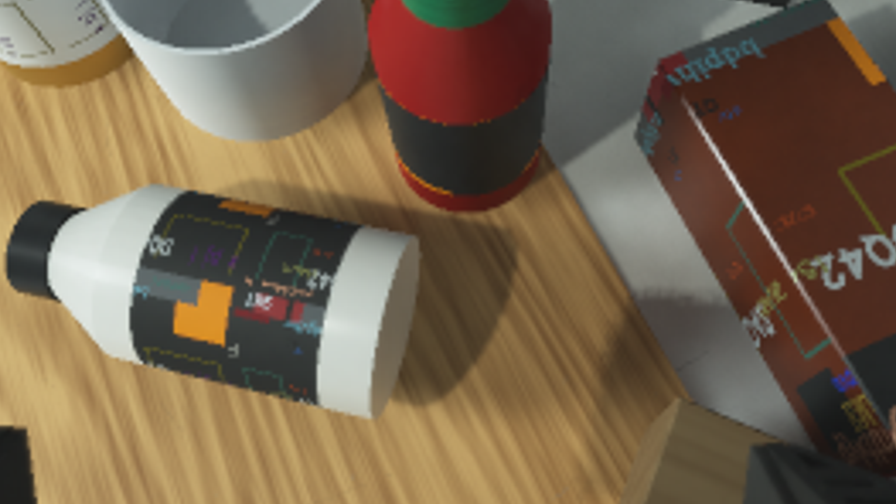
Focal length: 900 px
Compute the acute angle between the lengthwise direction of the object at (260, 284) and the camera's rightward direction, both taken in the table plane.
Approximately 13 degrees.

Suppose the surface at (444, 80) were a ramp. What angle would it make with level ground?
Approximately 60 degrees.

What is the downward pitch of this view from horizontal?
Approximately 70 degrees.

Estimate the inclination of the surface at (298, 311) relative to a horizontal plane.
Approximately 17 degrees.

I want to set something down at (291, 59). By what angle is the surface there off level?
Approximately 89 degrees.

